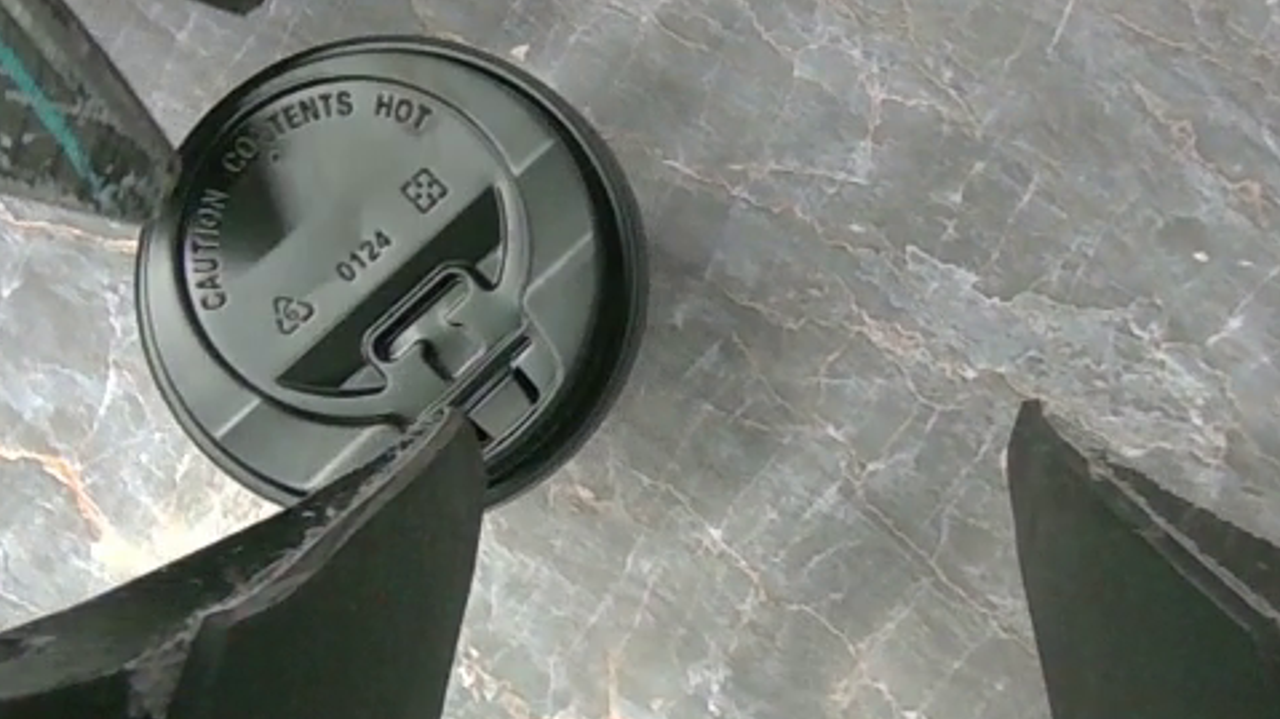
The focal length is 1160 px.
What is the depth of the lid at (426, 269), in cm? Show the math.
Real size ≈ 8.6 cm
Opposite edges: (140, 269), (642, 269)
Size in pixels = 642 − 140 = 502 px
Depth = focal length × real size / size in pixels = 1160 × 8.6 / 502 = 19.9 cm
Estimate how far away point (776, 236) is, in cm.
30.7
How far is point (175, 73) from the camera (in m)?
0.315
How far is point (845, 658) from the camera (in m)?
0.293
